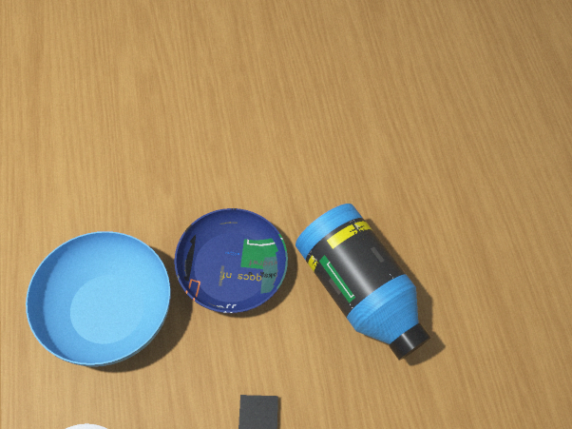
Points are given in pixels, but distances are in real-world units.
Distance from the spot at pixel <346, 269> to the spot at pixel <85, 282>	0.207 metres
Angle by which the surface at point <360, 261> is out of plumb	82°
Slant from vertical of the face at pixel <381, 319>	42°
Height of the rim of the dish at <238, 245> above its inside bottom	0.018 metres
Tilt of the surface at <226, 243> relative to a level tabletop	0°
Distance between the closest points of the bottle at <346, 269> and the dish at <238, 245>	0.008 metres
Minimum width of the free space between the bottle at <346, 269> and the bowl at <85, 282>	0.102 metres
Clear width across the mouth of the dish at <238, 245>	0.087 metres
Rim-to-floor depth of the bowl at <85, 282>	0.032 metres
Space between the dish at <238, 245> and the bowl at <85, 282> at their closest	0.009 metres
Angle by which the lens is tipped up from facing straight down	27°
